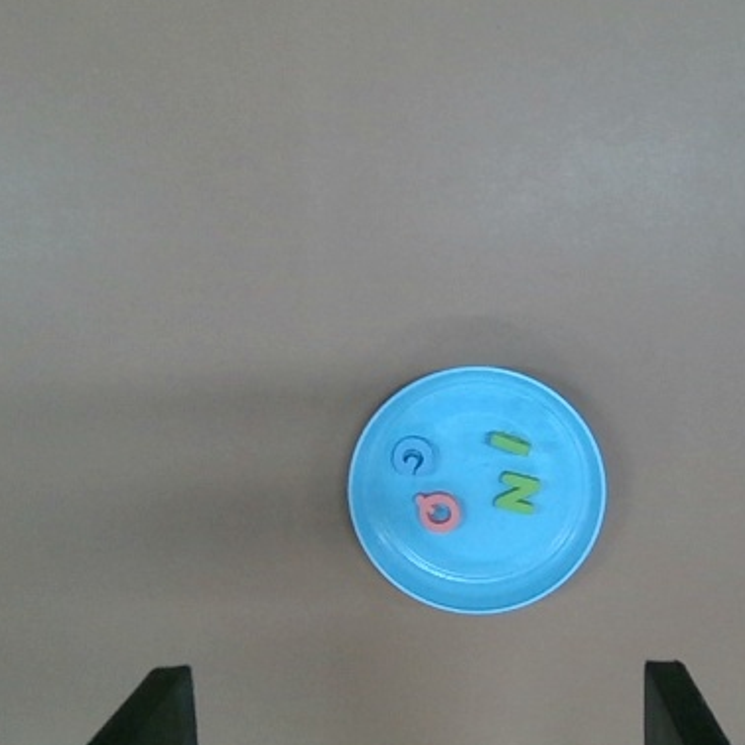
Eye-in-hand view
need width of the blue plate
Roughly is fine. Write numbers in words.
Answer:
twenty centimetres
